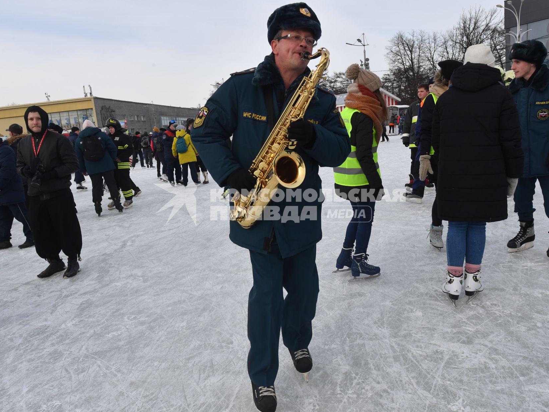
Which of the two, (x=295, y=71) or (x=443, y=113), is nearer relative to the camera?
(x=295, y=71)

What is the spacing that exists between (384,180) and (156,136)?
31.3 ft

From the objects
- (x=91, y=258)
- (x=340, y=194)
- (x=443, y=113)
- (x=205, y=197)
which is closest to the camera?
(x=443, y=113)

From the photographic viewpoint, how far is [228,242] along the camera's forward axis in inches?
197

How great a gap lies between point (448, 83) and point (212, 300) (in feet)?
11.5

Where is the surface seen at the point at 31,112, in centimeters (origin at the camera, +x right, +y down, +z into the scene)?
(-272, -105, 399)

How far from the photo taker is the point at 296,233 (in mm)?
1932

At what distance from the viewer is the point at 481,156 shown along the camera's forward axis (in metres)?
2.70

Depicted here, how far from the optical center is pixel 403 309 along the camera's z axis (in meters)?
2.90

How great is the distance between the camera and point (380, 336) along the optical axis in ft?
8.38

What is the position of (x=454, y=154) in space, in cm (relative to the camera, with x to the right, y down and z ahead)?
(144, -41, 279)

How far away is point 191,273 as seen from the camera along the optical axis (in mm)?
4030

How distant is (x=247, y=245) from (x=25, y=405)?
5.57ft

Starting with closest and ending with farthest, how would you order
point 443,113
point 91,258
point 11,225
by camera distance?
point 443,113, point 91,258, point 11,225

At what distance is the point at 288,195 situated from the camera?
1922 millimetres

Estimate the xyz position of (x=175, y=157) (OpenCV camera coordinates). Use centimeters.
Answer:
(-301, -147, 1074)

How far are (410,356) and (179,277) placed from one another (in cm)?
256

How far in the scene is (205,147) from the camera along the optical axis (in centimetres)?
181

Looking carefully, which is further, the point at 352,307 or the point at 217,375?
the point at 352,307

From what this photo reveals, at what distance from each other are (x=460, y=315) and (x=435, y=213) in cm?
158

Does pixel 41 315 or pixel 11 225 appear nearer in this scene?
pixel 41 315

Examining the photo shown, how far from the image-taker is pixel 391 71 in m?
46.3

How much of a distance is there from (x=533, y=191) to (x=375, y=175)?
1.97 m
